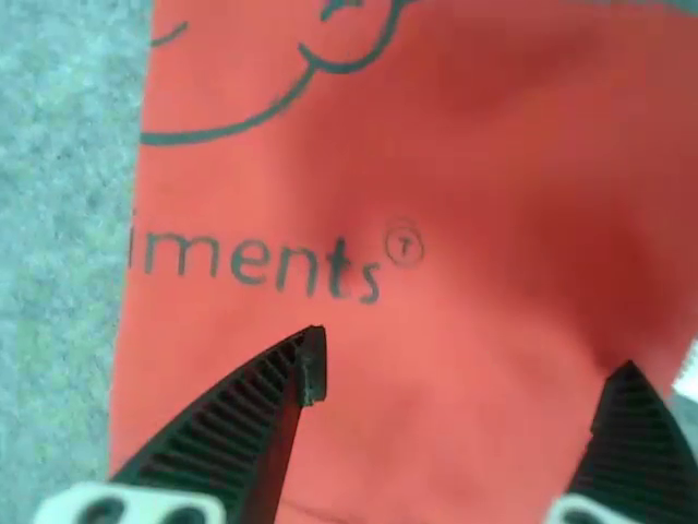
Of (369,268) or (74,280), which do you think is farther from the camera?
(74,280)

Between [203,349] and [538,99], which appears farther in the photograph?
[203,349]

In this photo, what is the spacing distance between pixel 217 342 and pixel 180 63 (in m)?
0.08

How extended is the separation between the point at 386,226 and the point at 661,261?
7.5cm

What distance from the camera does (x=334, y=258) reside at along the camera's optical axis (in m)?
0.14

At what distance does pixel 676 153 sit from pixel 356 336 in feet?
0.32

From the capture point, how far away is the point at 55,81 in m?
0.15

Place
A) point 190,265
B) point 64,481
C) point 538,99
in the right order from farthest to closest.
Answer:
point 64,481, point 190,265, point 538,99

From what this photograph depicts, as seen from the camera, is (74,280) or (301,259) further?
(74,280)

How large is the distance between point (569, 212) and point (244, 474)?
0.340 feet

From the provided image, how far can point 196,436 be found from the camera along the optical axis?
0.09 m

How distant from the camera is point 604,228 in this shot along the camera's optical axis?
0.13 meters

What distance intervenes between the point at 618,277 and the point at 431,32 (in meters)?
0.08

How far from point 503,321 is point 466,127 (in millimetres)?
54

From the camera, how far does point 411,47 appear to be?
133 mm

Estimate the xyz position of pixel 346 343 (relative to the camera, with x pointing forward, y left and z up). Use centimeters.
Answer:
(14.5, 0.4, -2.4)

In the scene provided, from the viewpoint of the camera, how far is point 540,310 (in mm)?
134

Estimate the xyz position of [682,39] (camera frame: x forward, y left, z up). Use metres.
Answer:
(0.120, -0.079, 0.055)

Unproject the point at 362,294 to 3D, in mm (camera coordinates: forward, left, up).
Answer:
(143, -1, -9)

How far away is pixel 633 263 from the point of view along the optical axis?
0.13 m

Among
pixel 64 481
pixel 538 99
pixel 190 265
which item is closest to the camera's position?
pixel 538 99

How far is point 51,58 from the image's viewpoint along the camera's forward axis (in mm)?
152

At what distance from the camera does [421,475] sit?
160 millimetres
